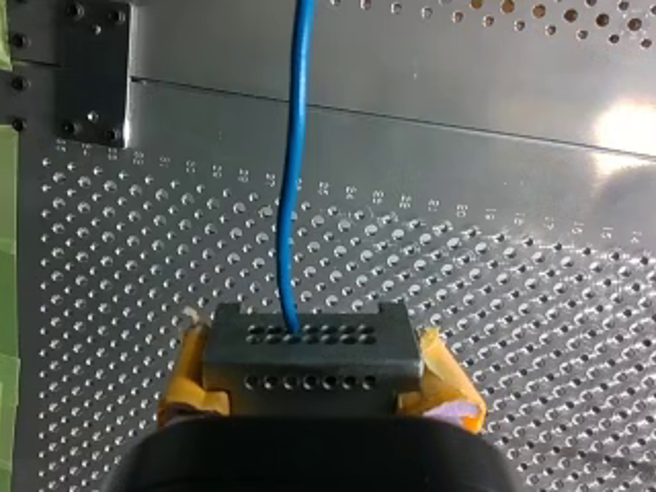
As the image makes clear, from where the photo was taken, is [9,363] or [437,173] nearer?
[437,173]

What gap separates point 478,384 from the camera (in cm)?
48.0

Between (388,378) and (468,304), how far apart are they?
35.4cm

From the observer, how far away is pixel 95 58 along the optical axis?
43.6 centimetres

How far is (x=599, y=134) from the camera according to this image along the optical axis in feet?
1.395

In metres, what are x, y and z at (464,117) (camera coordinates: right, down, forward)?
(0.093, -0.087, 0.430)

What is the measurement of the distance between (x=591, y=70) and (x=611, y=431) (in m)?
0.269

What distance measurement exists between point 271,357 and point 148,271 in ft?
1.242

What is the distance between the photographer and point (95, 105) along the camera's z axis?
444 mm

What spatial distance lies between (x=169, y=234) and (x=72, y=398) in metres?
0.175

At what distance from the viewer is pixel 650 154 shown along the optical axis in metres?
0.426

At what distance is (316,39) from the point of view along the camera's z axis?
424 mm

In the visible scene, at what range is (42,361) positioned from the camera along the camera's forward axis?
20.10 inches

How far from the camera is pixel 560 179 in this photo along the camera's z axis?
43.5cm

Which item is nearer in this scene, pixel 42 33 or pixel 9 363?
pixel 42 33

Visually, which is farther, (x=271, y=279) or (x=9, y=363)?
(x=9, y=363)

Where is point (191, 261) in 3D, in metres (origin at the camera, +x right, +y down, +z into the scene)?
(-0.106, 0.012, 0.474)
